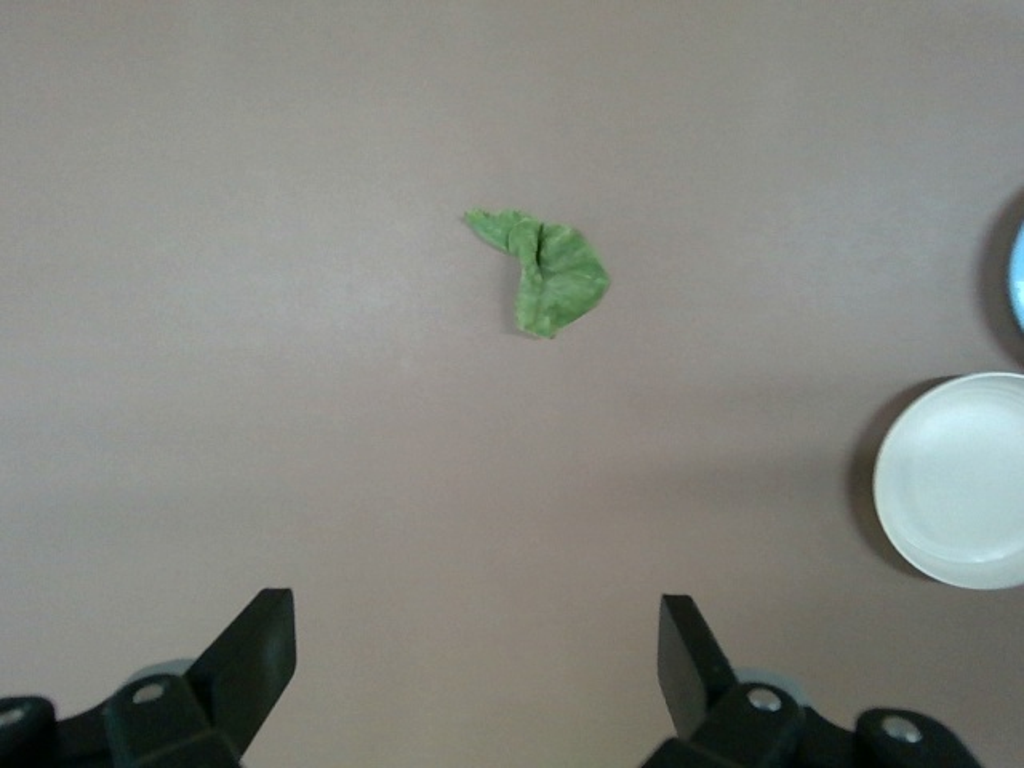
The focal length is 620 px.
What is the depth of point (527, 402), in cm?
59.0
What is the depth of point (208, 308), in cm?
59.8
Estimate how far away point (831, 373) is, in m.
0.571
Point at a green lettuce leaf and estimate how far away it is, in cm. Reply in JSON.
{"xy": [564, 280], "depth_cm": 56.5}
